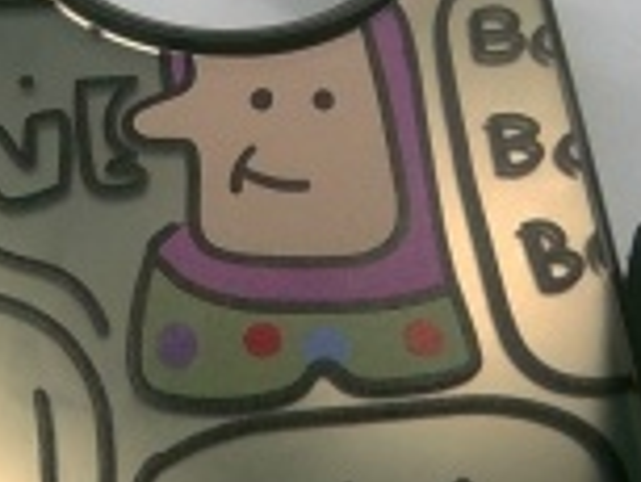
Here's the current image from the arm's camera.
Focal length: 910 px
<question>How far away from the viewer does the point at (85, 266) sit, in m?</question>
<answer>0.083 m, roughly.</answer>
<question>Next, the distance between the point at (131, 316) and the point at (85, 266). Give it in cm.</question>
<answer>0.7 cm</answer>
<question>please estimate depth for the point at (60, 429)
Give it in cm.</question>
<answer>About 7.5 cm.</answer>
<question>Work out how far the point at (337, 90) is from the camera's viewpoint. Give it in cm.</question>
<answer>The point at (337, 90) sits about 9.6 cm away.</answer>
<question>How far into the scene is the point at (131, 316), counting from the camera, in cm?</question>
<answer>Around 8.1 cm.</answer>
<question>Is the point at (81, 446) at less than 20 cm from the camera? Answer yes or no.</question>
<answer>Yes.</answer>
